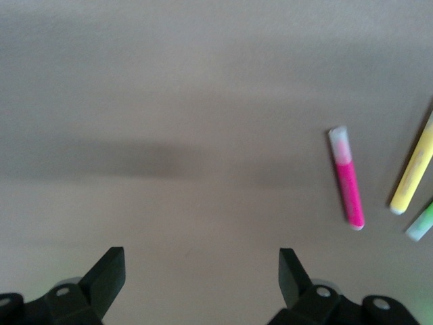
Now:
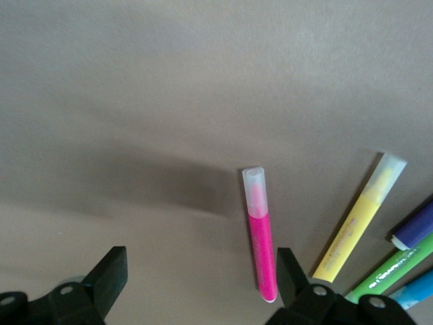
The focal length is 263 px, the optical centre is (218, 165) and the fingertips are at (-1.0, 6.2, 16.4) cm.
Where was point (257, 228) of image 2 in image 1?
[344, 173]
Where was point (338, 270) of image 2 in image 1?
[412, 193]
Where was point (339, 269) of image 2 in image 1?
[413, 192]
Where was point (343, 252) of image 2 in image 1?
[415, 178]
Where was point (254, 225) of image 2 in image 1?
[342, 171]
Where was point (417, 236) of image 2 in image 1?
out of view
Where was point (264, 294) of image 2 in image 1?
[354, 221]
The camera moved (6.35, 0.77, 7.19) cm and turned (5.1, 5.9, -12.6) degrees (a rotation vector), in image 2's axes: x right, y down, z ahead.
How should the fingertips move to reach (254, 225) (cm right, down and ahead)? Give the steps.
Same point in image 1: (342, 171)
Lens distortion: small
Without the rotation = (342, 171) rotated by (-5.1, -5.9, 12.6) degrees = (305, 217)
Parallax in x = 305 - 254 = 51 px
Pixels from centre = 305 - 218 = 87 px
Depth = (focal length × move right - pixels from centre × move ahead) / parallax = (263 × 6.35 - 87 × 7.19) / 51 = (1670.05 - 625.53) / 51 = 1044.52 / 51 = 20.5 cm
Right of the camera = (x - centre x) × depth / focal length = (254 - 218) × 20.5 / 263 = 2.8 cm
Down from the camera = (y - centre y) × depth / focal length = (225 - 165) × 20.5 / 263 = 4.7 cm
From the fingertips = (right, down, depth) - fingertips = (2.8, 4.7, 20.5) - (-1.0, 6.2, 16.4) = (3.8, -1.5, 4.1) cm
If I closed now, would that point be between the fingertips? no
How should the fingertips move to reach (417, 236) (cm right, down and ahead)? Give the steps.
Same point in image 1: out of view, so can't triangulate
Estimated depth ≈ 20.6 cm
Right of the camera ≈ 15.8 cm
Down from the camera ≈ 5.6 cm
From the fingertips = (right, down, depth) - fingertips = (15.8, 5.6, 20.6) - (-1.0, 6.2, 16.4) = (16.8, -0.6, 4.2) cm
If I closed now, would that point be between the fingertips? no
